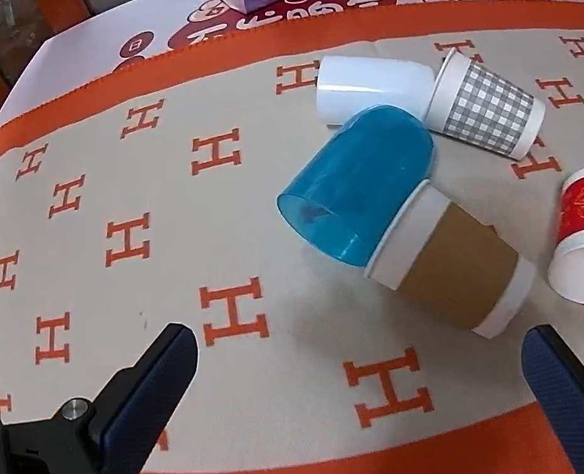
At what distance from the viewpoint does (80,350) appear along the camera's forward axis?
0.27 meters

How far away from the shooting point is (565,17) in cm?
35.8

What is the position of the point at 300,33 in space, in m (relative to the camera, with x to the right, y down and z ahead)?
(0.003, -0.234, 0.402)

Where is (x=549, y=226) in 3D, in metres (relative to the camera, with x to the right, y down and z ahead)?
(0.189, -0.006, 0.240)

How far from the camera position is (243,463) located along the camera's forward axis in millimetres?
211

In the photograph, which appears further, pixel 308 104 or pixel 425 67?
pixel 308 104

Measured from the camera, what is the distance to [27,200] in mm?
364

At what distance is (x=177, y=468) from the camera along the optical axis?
215 mm

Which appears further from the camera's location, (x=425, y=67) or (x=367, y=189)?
(x=425, y=67)

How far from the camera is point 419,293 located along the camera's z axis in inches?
7.89

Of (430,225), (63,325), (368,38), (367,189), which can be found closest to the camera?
(430,225)

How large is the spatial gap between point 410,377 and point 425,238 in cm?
9.0

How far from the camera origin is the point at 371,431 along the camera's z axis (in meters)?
0.21

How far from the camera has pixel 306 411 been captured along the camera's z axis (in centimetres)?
22.0

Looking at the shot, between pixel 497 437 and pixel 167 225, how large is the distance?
0.933 feet

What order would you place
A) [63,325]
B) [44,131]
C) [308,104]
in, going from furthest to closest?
[44,131] > [308,104] > [63,325]

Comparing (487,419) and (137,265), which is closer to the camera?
(487,419)

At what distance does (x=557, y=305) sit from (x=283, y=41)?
0.38 m

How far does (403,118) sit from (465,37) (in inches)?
8.52

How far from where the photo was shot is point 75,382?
0.26 m

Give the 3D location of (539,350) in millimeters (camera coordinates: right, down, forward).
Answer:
(69, 34, 90)

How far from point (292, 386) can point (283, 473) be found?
0.06 metres

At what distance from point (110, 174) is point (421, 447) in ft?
1.15
